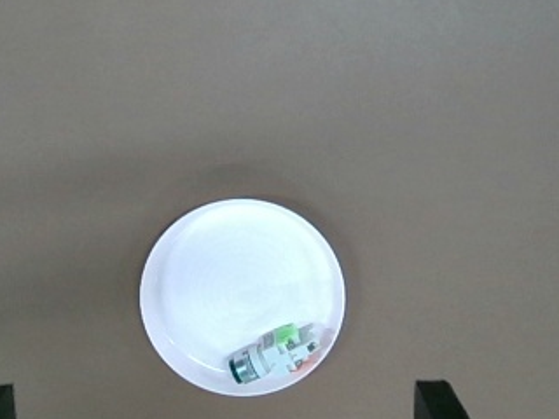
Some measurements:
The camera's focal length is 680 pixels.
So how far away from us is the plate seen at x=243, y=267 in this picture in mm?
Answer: 615mm
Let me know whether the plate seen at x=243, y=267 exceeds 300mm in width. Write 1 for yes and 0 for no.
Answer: 0
